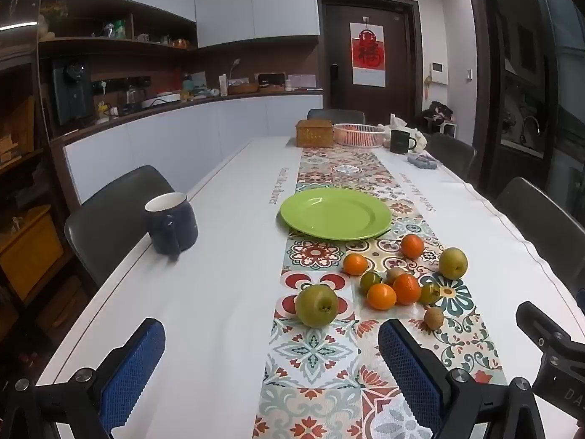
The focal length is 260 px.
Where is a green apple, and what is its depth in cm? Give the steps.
Location: (317, 304)
Endpoints: (301, 290), (332, 321)
Size in the image = √((332 − 301)² + (321 − 290)²) = 44 px
Actual size ≈ 4.8 cm
Depth = focal length × actual size ÷ size in the image = 260 × 4.8 ÷ 44 = 28.4 cm
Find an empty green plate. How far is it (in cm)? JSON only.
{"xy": [336, 213], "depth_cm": 50.6}
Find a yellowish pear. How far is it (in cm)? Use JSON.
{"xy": [452, 262], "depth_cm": 30.7}
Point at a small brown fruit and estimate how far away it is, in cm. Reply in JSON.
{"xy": [434, 318], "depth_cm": 25.3}
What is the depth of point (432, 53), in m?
1.527
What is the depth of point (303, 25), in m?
1.446
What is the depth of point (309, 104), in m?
1.845
